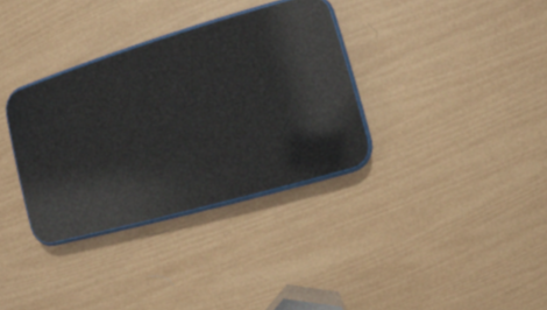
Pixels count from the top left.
What's the as-the-crow-flies distance from the phone located at [189, 122] to the spot at pixel [373, 307]?
1) 0.108 m
2) 0.183 m
Answer: 1)
Camera distance of the phone located at [189, 122]?
1) 0.192 m
2) 0.125 m
Answer: 1)
Range to the spot at pixel [467, 53]?
1) 0.106 m
2) 0.191 m
3) 0.343 m
4) 0.059 m
Answer: 2)
Estimate depth: the spot at pixel [15, 248].
1) 0.311 m
2) 0.209 m
3) 0.140 m
Answer: 2)
The spot at pixel [15, 248] and the spot at pixel [139, 28]: distance?
1) 0.078 m
2) 0.122 m
3) 0.050 m
Answer: 2)
From the camera's point of view, is the spot at pixel [534, 183] more than 0.08 m away?
1) No
2) Yes
Answer: 2)
Estimate depth: the spot at pixel [485, 174].
1) 0.367 m
2) 0.191 m
Answer: 2)
Camera distance of the spot at pixel [526, 295]?
1) 0.058 m
2) 0.189 m
3) 0.105 m
Answer: 2)
